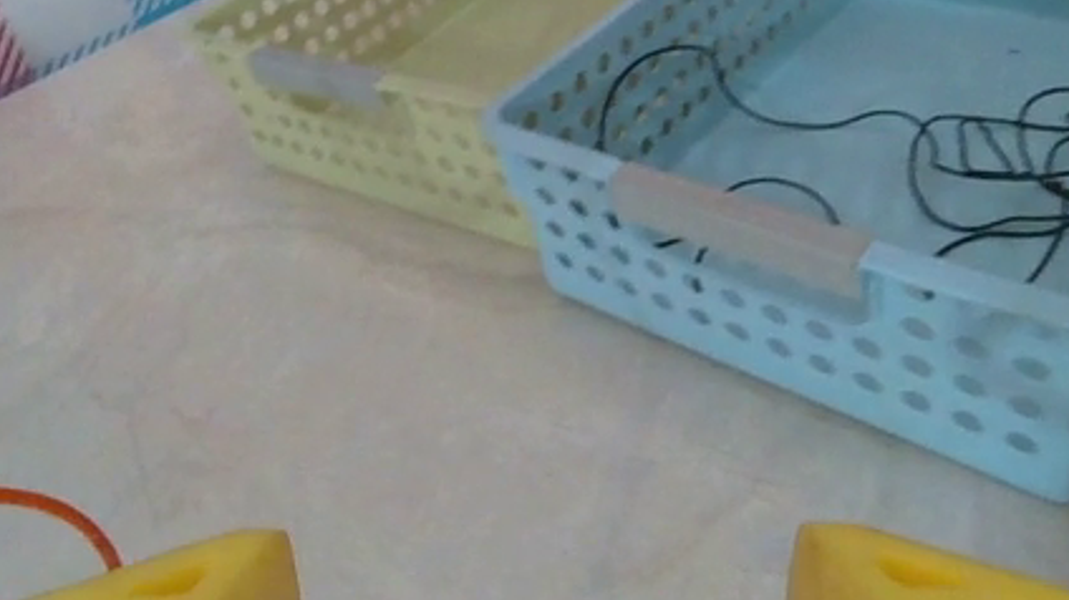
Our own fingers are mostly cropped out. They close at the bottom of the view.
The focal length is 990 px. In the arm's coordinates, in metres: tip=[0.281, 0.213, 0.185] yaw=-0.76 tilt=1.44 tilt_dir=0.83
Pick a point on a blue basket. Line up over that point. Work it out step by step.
Blue basket: pixel (739, 240)
Spot straight below the gripper: below the picture
Gap right in the picture ≈ 0.042 m
Gap up in the picture ≈ 0.162 m
Picture right, in the arm's axes = (cos(yaw), sin(yaw)) = (cos(-0.76), sin(-0.76)) = (0.725, -0.689)
Picture up, in the arm's axes = (-sin(yaw), cos(yaw)) = (0.689, 0.725)
Move = gap right · picture right + gap up · picture up = 0.042 · (0.725, -0.689) + 0.162 · (0.689, 0.725) = (0.142, 0.089) m
New position = tip + move = (0.281, 0.213) + (0.142, 0.089) = (0.423, 0.302) m
Length of the move = √(0.142² + 0.089²) = 0.168 m
Lined up to begin with (within 0.02 m)? 0.168 ≥ 0.02, so no
